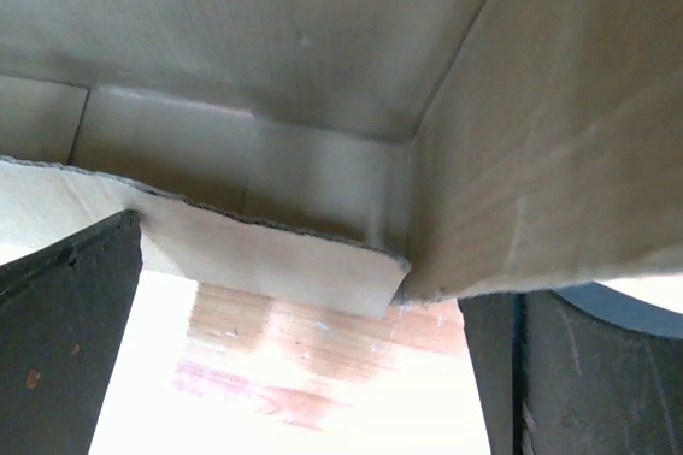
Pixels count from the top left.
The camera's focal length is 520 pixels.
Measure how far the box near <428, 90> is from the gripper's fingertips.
53 millimeters

